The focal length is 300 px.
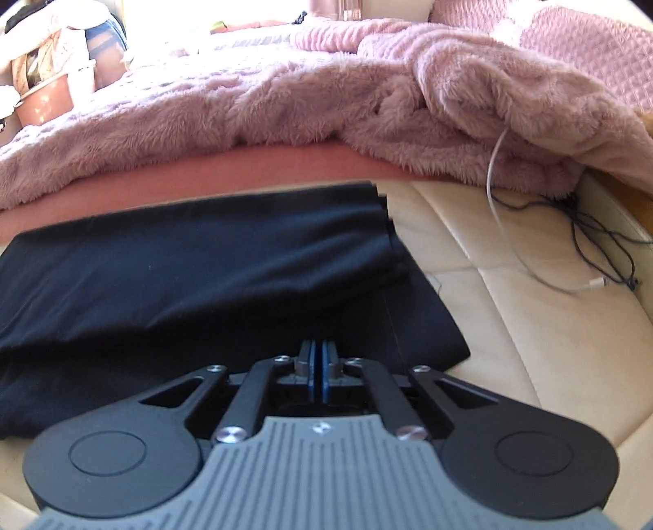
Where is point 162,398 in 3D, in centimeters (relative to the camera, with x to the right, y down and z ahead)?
(-4.4, 3.3, 7.0)

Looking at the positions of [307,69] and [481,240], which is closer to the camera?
[481,240]

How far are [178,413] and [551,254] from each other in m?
0.32

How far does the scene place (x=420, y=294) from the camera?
0.17m

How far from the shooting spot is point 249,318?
165 mm

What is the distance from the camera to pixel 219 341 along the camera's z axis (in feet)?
0.53

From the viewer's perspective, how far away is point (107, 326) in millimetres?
154

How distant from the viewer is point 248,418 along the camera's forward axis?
62mm

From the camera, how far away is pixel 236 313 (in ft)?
0.54

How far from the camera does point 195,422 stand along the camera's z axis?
0.204 ft

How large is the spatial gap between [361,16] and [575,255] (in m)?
2.29

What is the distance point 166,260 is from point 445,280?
20.4cm

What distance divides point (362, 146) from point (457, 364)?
0.969ft

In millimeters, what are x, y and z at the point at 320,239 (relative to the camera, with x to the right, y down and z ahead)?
(-2, -24, 199)

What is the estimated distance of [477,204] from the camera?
29.4 cm

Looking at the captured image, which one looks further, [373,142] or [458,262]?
[373,142]
